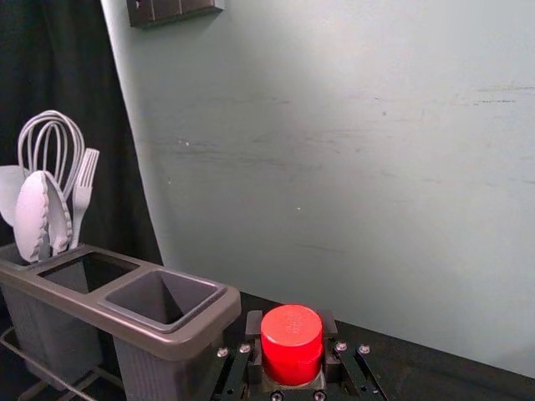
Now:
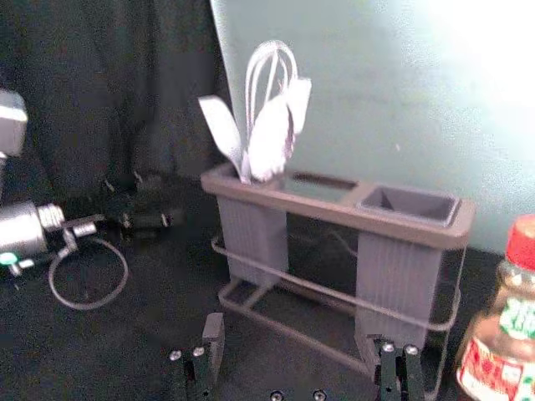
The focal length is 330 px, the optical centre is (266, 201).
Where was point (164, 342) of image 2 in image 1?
out of view
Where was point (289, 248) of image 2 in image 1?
hidden
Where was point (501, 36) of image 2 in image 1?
[375, 107]
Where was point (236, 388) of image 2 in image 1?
out of view
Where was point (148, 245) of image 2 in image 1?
out of view
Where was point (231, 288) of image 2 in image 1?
[42, 388]
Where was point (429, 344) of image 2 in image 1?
out of view
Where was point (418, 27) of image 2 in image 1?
[305, 96]
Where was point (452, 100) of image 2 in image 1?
[342, 165]
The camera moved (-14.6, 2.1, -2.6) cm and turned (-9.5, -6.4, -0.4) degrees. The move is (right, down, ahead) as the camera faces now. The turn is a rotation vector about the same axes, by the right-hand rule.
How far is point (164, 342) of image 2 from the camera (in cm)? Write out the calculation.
Match in image 1: out of view, so can't triangulate
Depth by eye ≈ 35.1 cm
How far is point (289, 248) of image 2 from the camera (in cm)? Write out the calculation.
Match in image 1: hidden, so can't triangulate
Depth by eye ≈ 49.6 cm
